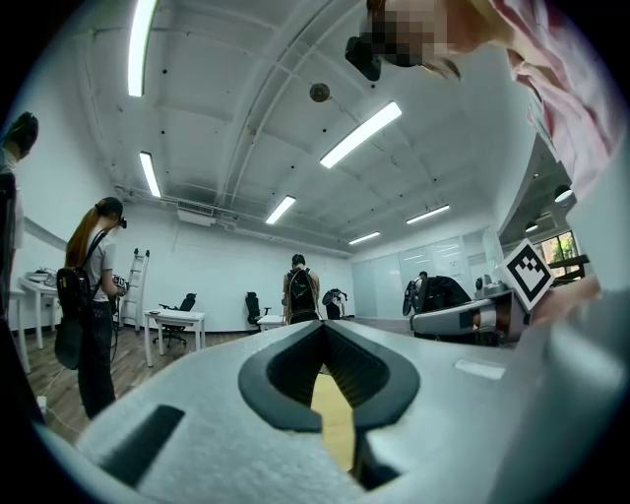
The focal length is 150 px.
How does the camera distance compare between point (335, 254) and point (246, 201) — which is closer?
point (246, 201)

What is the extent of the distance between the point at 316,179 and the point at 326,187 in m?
0.397

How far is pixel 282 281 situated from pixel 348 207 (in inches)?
121.98

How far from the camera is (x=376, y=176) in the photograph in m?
3.268

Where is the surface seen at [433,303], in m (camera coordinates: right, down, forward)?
(0.757, 0.352, 0.797)

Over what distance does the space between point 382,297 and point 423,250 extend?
2165 millimetres

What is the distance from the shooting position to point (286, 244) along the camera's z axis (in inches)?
193.84

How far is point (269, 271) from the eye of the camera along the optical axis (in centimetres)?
432.1

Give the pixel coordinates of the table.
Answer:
[336,417]

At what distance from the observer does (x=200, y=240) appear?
332.3 cm

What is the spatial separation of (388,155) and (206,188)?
393.1cm

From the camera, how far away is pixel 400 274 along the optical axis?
4.658m

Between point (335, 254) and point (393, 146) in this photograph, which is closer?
point (393, 146)

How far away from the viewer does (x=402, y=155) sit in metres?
2.601

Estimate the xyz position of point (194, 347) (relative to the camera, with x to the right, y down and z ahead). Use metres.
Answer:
(-2.271, 1.808, 1.966)

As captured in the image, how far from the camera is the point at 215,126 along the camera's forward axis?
1626mm

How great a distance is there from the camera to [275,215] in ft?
10.339

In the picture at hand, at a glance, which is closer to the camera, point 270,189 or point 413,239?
point 270,189
